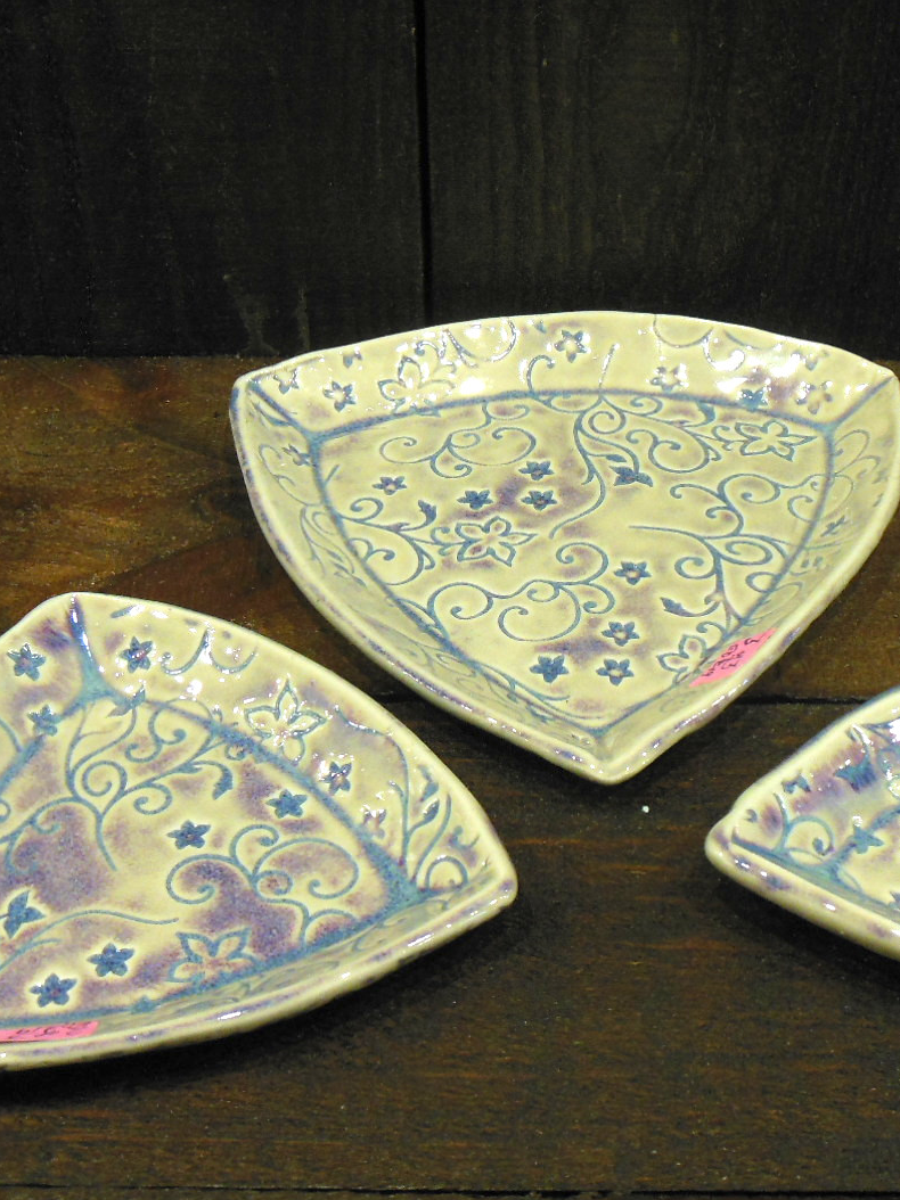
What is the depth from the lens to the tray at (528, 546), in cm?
57.7
